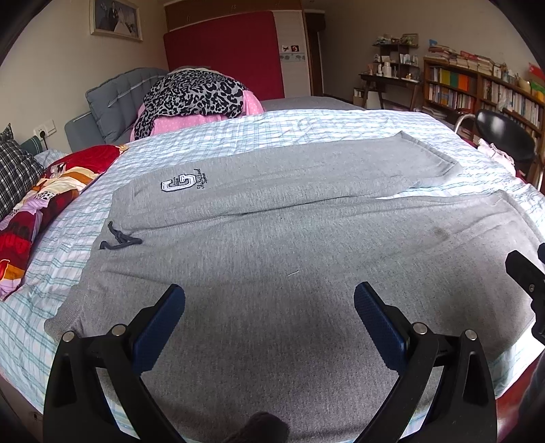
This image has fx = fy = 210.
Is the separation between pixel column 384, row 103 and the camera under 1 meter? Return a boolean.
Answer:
False
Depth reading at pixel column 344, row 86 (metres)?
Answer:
3.65
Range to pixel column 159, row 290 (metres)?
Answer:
0.17
